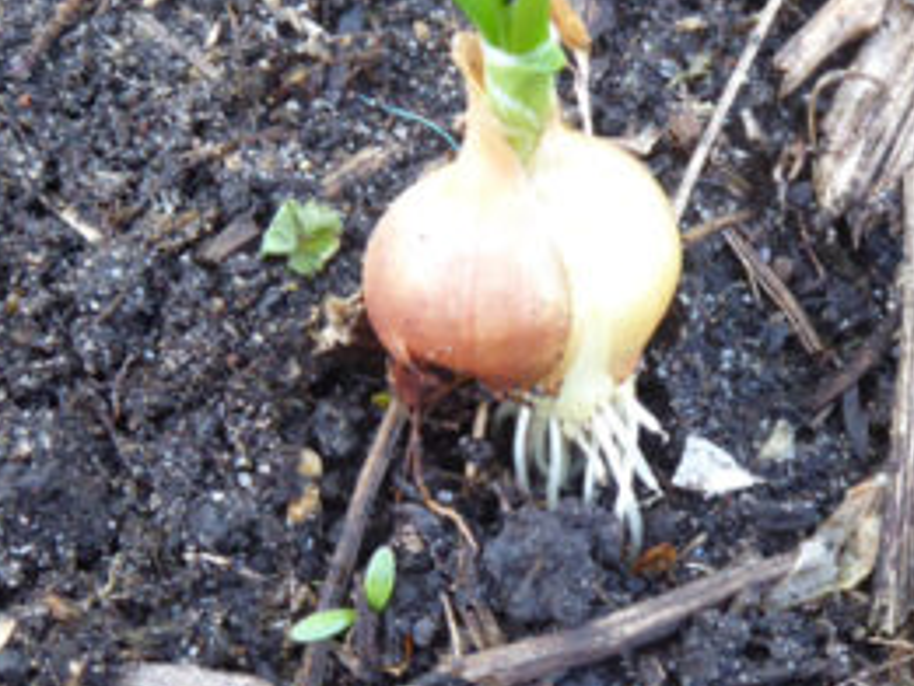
The camera is separated from the brown bulb near 471,271 by 12.8 centimeters.
The camera sees the sprouting onion bulb near 520,176 at a depth of 12.8 centimeters.
The Euclidean distance from the brown bulb near 471,271 to the sprouting onion bulb near 520,176 measures 0.9 centimeters.
In this image, the depth of the point at 537,544 is roughly 14.1 centimeters.
The point at 520,334 appears at a camera distance of 13.1 centimeters.
The distance from the point at 520,334 to the point at 537,544 is 2.3 centimeters.
